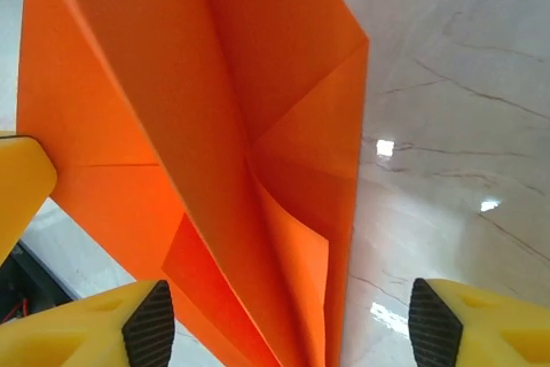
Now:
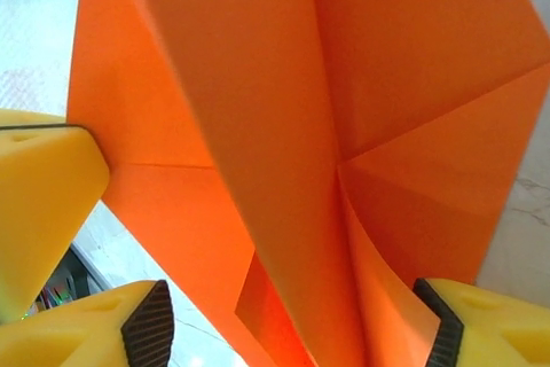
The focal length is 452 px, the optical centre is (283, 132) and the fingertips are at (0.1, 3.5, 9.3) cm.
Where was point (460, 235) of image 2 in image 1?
[334, 190]
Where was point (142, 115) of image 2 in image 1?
[85, 124]
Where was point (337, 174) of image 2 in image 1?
[245, 157]
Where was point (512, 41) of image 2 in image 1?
[339, 33]
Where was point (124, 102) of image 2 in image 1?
[69, 115]
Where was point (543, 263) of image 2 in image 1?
[390, 201]
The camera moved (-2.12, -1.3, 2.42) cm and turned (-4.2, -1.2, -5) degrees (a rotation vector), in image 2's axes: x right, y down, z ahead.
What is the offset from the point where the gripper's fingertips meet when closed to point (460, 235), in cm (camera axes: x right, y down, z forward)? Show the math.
Same point in image 1: (334, 190)
Lens distortion: small
Corrected for the turn = (334, 190) rotated by (4.2, 1.2, 5) degrees = (339, 161)
Disparity in x = 339 − 460 = -121 px
Pixels from centre = 339 − 283 = 56 px
Depth = (focal length × move right − pixels from centre × move ahead) ÷ disparity = (452 × (-2.12) − 56 × 2.42) ÷ (-121) = (-958.24 − 135.52) ÷ (-121) = -1093.76 ÷ (-121) = 9.0 cm
Right of the camera = (x − centre x) × depth ÷ focal length = (460 − 283) × 9.0 ÷ 452 = 3.5 cm
Down from the camera = (y − centre y) × depth ÷ focal length = (235 − 132) × 9.0 ÷ 452 = 2.1 cm
Offset = (right, down, depth) − fingertips = (3.5, 2.1, 9.0) − (0.1, 3.5, 9.3) = (3.4, -1.4, -0.3) cm
Would closing now pinch that exact spot? maybe
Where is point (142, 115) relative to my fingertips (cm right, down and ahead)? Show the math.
Same point in image 1: (85, 124)
Lens distortion: small
Corrected for the turn = (85, 124) rotated by (4.2, 1.2, 5) degrees = (98, 74)
Disparity in x = 98 − 142 = -44 px
Pixels from centre = 98 − 283 = -185 px
Depth = (focal length × move right − pixels from centre × move ahead) ÷ disparity = (452 × (-2.12) − (-185) × 2.42) ÷ (-44) = (-958.24 − (-447.7)) ÷ (-44) = -510.54 ÷ (-44) = 11.6 cm
Right of the camera = (x − centre x) × depth ÷ focal length = (142 − 283) × 11.6 ÷ 452 = -3.6 cm
Down from the camera = (y − centre y) × depth ÷ focal length = (115 − 132) × 11.6 ÷ 452 = -0.4 cm
Offset = (right, down, depth) − fingertips = (-3.6, -0.4, 11.6) − (0.1, 3.5, 9.3) = (-3.7, -3.9, 2.3) cm
Would closing now pinch that exact spot? no
